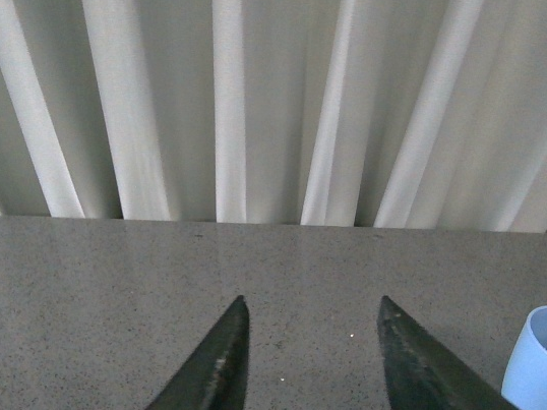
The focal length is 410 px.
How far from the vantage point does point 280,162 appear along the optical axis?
1.976 feet

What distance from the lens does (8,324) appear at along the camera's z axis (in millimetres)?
450

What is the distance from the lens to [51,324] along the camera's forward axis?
451 mm

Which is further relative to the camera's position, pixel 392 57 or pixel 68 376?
pixel 392 57

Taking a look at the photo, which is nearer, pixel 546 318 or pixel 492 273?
pixel 546 318

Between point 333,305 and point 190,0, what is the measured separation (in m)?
0.410

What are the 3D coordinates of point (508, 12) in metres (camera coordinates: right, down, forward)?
(0.279, -0.227, 0.490)

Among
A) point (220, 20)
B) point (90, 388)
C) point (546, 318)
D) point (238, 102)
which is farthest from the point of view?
point (238, 102)

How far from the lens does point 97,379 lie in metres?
0.387

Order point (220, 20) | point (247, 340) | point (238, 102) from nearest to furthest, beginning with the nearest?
point (247, 340) → point (220, 20) → point (238, 102)

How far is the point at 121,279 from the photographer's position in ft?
1.718

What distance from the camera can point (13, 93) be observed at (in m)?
0.543

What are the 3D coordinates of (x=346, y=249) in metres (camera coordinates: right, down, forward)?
(0.106, 0.066, 0.592)

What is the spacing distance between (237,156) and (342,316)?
0.855 feet

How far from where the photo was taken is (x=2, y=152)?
2.060 feet

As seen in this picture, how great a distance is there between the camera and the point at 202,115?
0.586m

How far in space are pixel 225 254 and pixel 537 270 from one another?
43.6 centimetres

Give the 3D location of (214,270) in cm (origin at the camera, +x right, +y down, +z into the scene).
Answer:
(-8.0, 8.8, 54.5)

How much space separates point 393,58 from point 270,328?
1.225 ft

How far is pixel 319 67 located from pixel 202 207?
0.284 metres

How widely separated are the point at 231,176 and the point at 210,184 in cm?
5.7

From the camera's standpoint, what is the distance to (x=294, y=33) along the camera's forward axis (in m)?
0.512

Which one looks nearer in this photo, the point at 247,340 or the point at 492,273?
the point at 247,340
